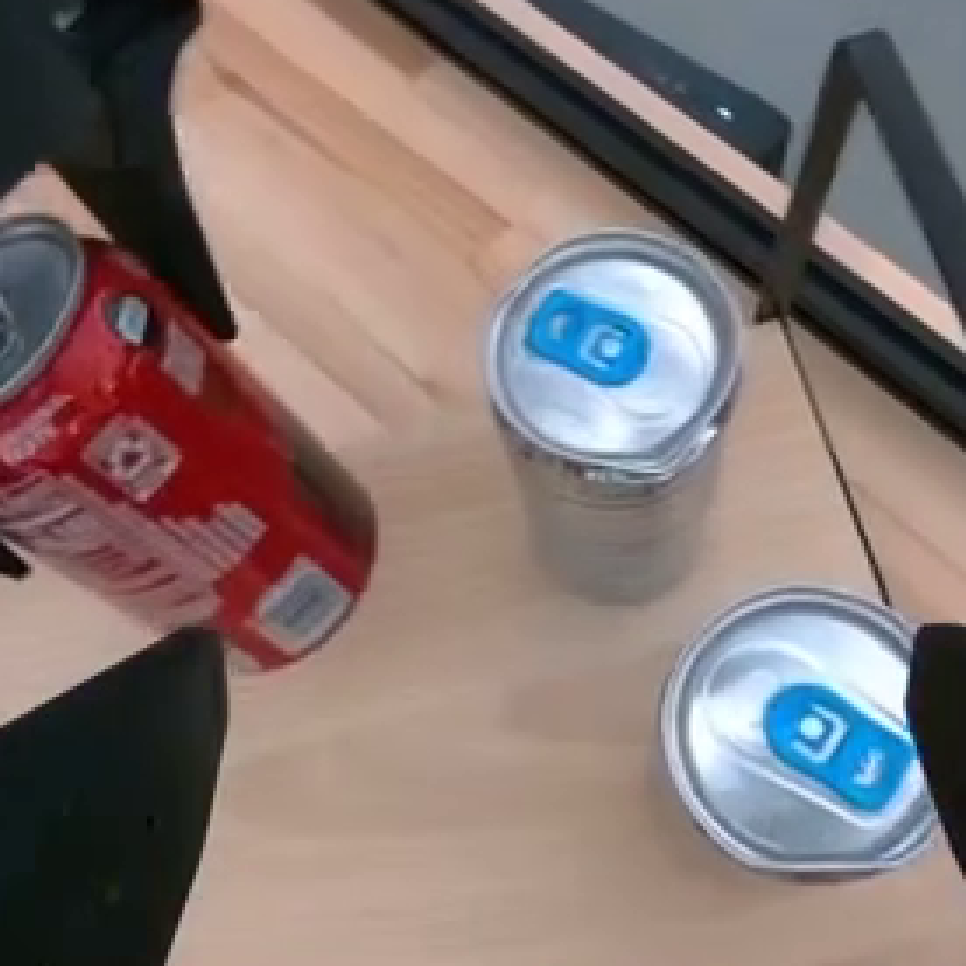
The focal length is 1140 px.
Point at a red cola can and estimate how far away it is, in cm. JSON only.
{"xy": [89, 425], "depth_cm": 22.9}
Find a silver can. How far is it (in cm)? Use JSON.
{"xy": [789, 750], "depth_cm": 20.1}
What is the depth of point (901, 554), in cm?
38.2
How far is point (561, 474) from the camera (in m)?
0.238
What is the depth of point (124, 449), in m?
0.236
